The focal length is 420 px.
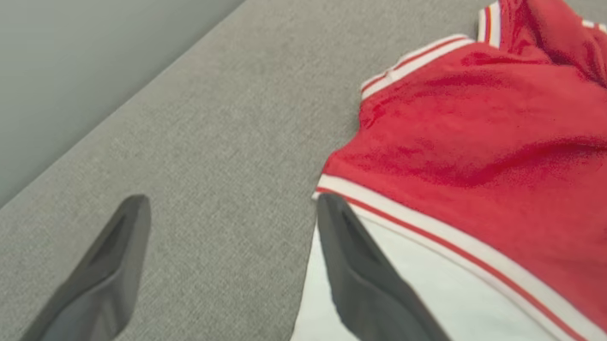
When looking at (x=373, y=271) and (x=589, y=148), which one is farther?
(x=589, y=148)

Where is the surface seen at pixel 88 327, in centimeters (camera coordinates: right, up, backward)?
(-3.5, -2.6, -6.3)

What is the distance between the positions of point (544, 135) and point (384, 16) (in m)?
0.164

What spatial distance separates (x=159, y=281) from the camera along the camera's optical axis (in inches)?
9.07

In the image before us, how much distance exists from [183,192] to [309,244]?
0.089 meters

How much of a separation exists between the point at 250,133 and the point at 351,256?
214mm

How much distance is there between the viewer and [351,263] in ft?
0.279

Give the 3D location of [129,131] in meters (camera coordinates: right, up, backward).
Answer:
(-0.135, 0.031, -0.307)

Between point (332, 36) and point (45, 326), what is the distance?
1.051ft

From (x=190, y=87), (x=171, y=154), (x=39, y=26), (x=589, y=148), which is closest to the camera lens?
(x=589, y=148)

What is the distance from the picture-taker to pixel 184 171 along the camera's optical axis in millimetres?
275

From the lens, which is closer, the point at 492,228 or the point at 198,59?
the point at 492,228

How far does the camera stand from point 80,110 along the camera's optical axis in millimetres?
500

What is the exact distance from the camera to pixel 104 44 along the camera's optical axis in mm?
479

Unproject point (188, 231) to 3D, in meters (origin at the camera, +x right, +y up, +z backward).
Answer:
(-0.070, -0.038, -0.248)

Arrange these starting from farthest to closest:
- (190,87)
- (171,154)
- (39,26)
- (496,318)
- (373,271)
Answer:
(39,26) → (190,87) → (171,154) → (496,318) → (373,271)

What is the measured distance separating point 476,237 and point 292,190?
0.331 ft

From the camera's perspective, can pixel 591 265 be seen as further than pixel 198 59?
No

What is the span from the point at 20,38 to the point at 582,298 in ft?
1.632

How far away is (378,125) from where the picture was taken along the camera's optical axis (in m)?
0.270

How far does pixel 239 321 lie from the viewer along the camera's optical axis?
21.9 cm

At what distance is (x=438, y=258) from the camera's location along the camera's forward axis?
0.236 metres

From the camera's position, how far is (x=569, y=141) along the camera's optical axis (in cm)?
24.4
